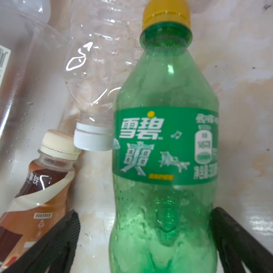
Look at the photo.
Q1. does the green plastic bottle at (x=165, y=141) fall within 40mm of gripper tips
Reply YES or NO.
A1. NO

